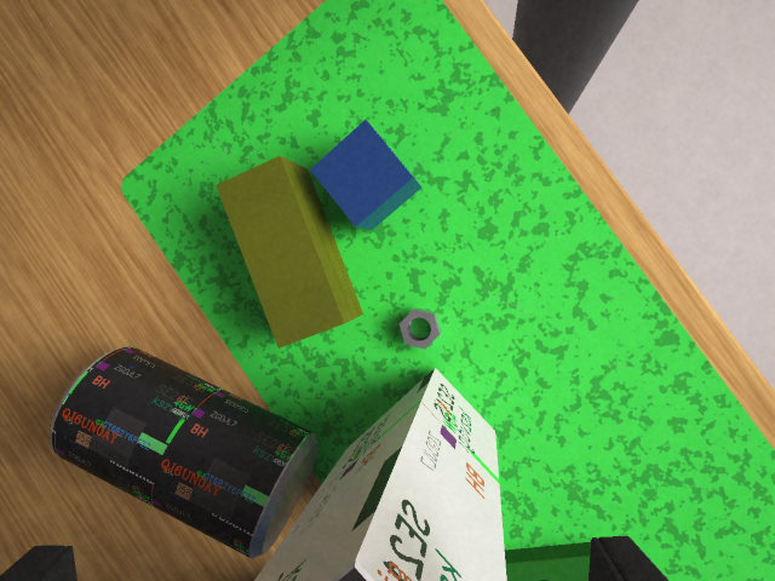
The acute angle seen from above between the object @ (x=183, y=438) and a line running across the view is 22 deg.
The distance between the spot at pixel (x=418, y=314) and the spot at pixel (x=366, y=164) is 3.2 inches.
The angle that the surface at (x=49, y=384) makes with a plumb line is 90 deg.
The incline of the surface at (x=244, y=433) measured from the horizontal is 60 deg.
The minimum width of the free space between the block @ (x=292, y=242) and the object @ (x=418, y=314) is 0.9 inches.
